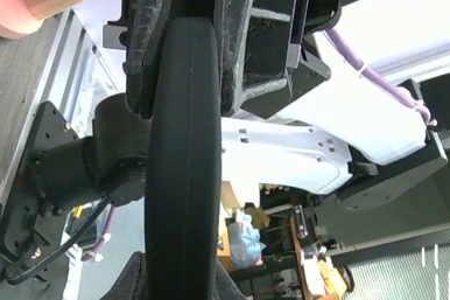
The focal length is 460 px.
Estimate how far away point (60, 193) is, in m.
0.431
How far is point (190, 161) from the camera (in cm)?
7.6
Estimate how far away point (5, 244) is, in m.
0.378
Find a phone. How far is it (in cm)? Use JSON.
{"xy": [183, 159], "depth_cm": 7.7}
